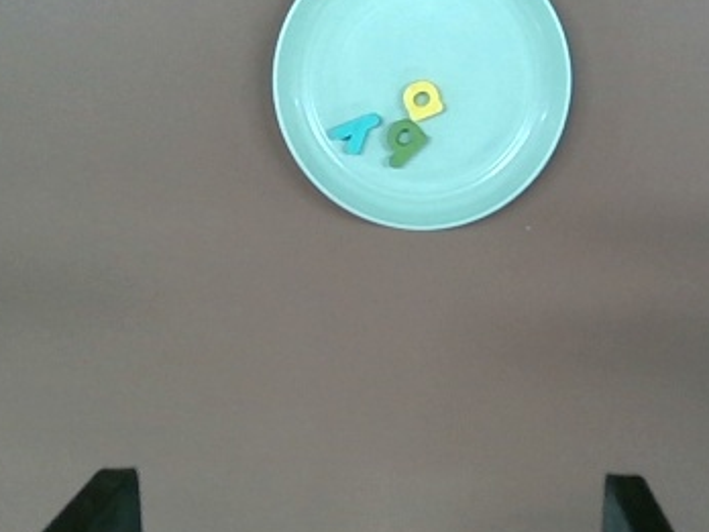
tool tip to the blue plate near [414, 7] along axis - 39 centimetres.
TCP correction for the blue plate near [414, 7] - Right: 0 centimetres; up: 15 centimetres.
